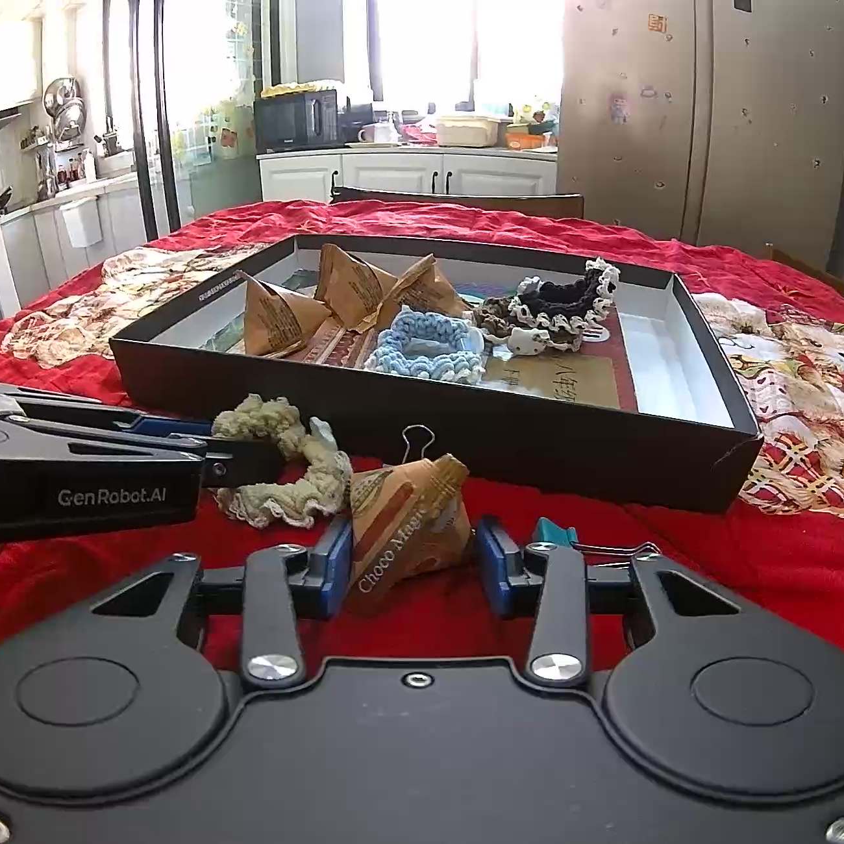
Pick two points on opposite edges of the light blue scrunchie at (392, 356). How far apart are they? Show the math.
Physical size ≈ 5.5 cm
Opposite edges: (378, 336), (478, 352)
Size in the image = √((478 - 378)² + (352 - 336)²) = 101 px
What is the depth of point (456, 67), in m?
1.870
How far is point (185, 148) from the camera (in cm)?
173.0
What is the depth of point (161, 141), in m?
1.538
